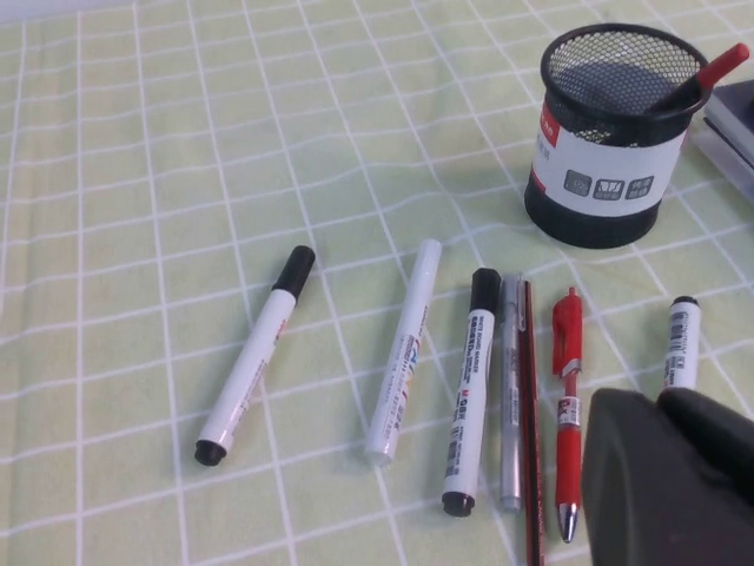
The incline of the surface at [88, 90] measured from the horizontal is 0 deg.
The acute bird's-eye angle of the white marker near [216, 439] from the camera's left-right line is 74 deg.
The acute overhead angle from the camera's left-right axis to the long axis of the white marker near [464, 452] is 79 deg.
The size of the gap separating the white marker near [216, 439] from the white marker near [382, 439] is 58 mm.
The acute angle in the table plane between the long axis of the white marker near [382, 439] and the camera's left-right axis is 77 deg.
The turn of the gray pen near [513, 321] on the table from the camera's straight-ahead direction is 11 deg.
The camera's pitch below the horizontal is 50 deg.
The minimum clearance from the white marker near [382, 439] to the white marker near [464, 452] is 22 mm.
